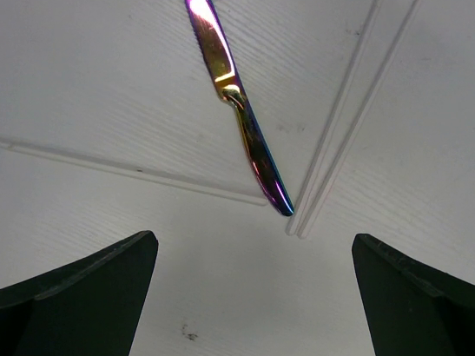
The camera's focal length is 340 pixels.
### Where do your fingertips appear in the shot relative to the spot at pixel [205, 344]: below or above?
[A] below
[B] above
[B] above

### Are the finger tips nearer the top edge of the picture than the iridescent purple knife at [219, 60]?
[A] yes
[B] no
[B] no

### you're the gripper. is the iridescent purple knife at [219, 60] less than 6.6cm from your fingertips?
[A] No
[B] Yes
[A] No

